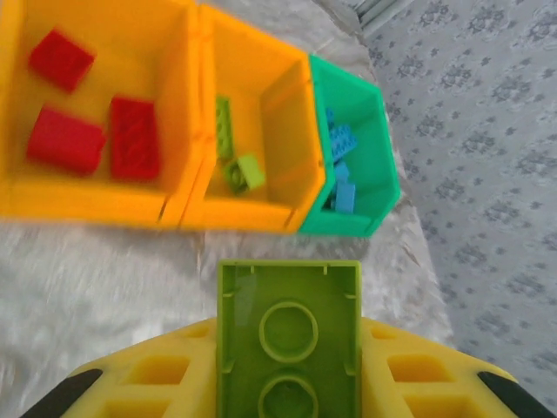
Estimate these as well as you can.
For this image, determine the depth of pixel column 491, row 199. I need it in cm.
53.8

How far is pixel column 382, row 205 to pixel column 5, row 300, in cm?
35.2

How far is pixel column 126, row 170 from me, looking through this camera, in cm?
26.0

Say the depth of pixel column 382, row 205. I need it in cm.
39.8

What's the straight distance from pixel column 368, row 380 over to pixel column 298, row 178, in cm?
27.8

Pixel column 298, row 178 — depth, in cm?
33.2

